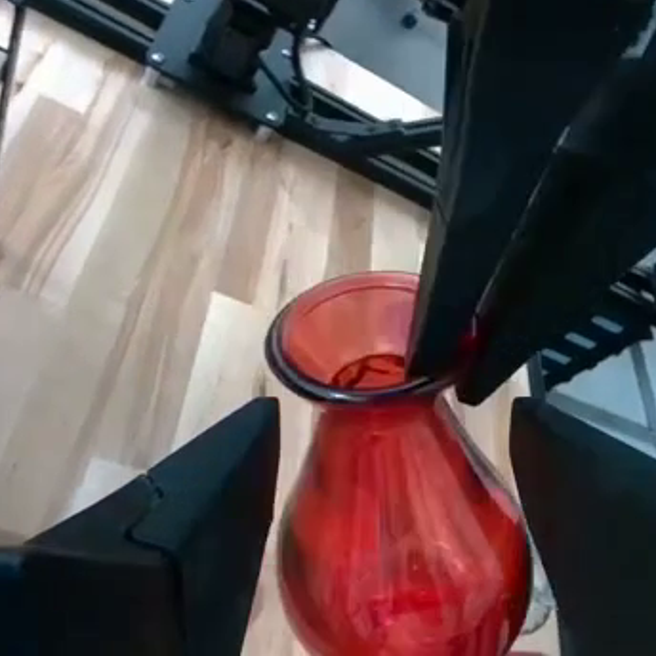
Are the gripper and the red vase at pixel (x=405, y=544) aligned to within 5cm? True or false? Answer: true
